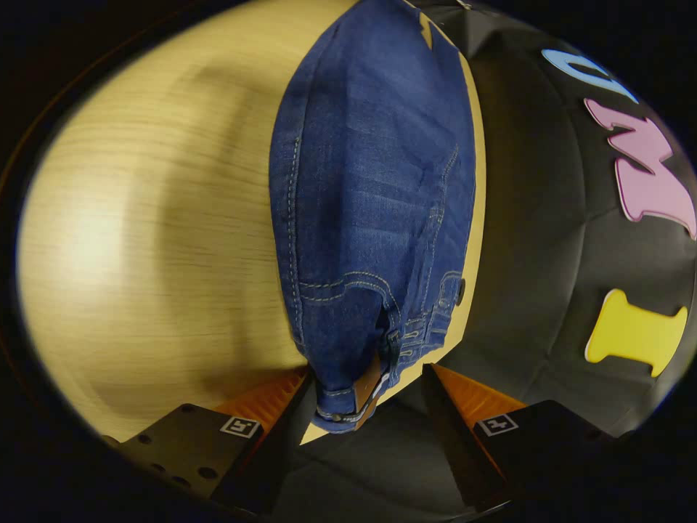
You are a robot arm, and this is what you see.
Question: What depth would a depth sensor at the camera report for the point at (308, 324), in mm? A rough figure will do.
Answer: 95 mm

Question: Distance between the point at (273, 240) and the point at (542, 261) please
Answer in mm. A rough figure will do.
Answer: 503 mm

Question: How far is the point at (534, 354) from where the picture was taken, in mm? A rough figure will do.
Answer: 348 mm

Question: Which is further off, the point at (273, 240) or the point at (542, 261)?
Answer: the point at (542, 261)

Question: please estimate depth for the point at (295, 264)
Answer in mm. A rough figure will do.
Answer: 91 mm

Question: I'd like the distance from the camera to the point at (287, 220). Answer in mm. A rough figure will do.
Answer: 87 mm

